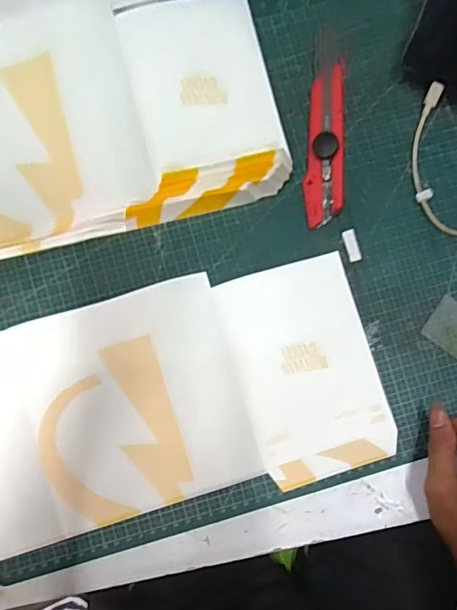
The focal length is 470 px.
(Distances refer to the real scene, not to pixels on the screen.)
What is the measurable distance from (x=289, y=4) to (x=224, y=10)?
0.060 m

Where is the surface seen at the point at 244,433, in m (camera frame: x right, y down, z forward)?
(0.013, 0.108, 0.384)

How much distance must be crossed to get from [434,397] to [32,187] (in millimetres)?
376

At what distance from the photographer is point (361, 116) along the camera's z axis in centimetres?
45.2

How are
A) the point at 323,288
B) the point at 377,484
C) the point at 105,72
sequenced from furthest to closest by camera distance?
1. the point at 105,72
2. the point at 323,288
3. the point at 377,484

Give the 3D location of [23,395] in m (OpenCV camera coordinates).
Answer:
(-0.165, 0.079, 0.411)

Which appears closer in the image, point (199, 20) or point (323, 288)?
point (323, 288)

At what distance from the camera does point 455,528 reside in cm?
31.3

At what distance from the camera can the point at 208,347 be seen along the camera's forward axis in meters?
0.405

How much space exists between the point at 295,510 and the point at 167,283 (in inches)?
8.64

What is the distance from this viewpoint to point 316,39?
0.477 m

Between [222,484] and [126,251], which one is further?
[126,251]

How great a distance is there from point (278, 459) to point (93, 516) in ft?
0.519

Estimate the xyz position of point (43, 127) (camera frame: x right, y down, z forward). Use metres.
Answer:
(-0.147, -0.137, 0.464)

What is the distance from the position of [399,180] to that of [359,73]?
0.100 m

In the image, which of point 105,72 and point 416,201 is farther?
point 105,72

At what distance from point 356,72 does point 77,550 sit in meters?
0.474

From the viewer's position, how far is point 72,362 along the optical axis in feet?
1.362

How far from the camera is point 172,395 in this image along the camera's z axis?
0.398 m

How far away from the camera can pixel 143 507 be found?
377mm

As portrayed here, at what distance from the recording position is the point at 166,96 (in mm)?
463

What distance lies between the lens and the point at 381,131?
0.449 m

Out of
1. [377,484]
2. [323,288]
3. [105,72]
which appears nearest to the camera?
[377,484]
